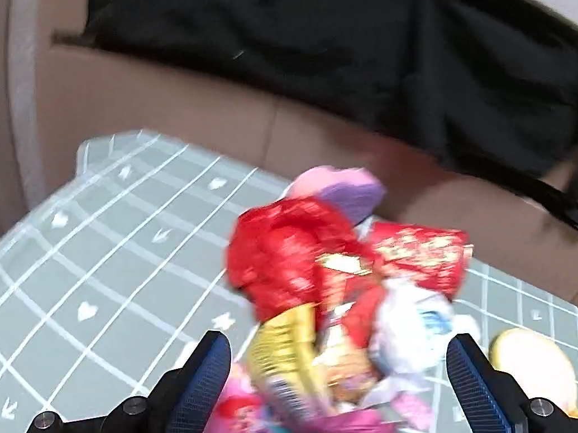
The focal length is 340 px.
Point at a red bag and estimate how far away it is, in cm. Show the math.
Location: (278, 240)
Edges: (239, 288), (341, 212)
Apparent span = √((341 - 239)² + (288 - 212)²) = 127 px
True span ≈ 9.1 cm
Depth = focal length · true span / apparent span = 340 · 9.1 / 127 = 24.4 cm
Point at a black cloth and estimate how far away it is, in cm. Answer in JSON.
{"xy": [390, 41], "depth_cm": 26.4}
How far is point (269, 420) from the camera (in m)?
0.160
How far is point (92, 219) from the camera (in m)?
0.255
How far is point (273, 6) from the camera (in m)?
0.267
